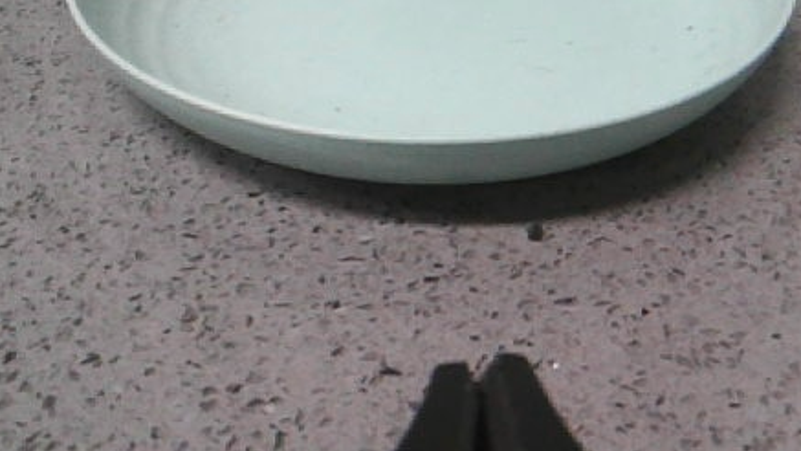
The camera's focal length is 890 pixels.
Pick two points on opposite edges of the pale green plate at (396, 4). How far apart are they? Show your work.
True span ≈ 18.3 cm
Opposite edges: (70, 6), (790, 6)
Span in the image = 790 − 70 = 720 px
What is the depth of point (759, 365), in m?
0.176
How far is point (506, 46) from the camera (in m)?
0.262
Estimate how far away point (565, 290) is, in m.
0.190
